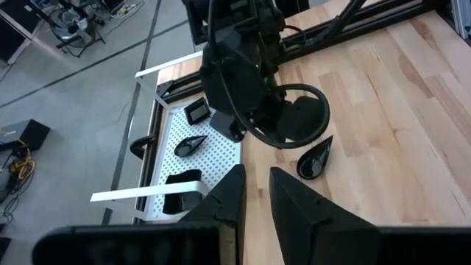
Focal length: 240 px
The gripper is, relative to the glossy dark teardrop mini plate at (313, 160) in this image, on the left.
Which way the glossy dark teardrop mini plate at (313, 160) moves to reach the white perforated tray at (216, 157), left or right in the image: left.
